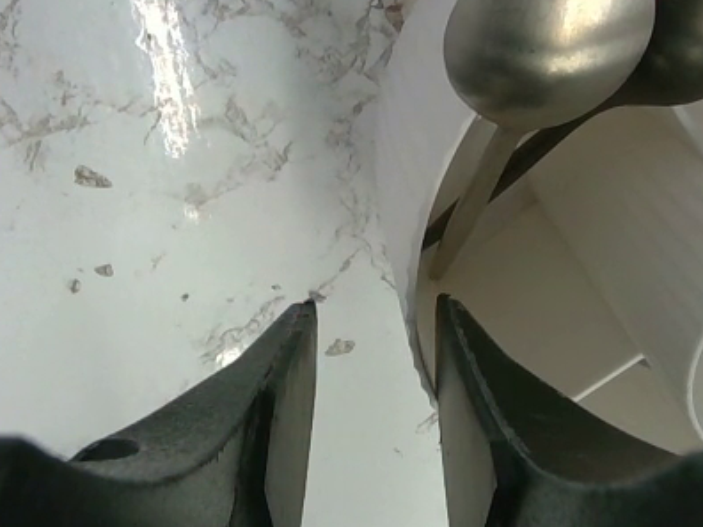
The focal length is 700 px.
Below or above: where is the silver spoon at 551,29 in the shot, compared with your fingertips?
Above.
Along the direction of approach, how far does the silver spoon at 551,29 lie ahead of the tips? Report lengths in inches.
Approx. 0.4 inches.
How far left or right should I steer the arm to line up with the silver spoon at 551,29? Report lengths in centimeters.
Right: 2.8 centimeters.
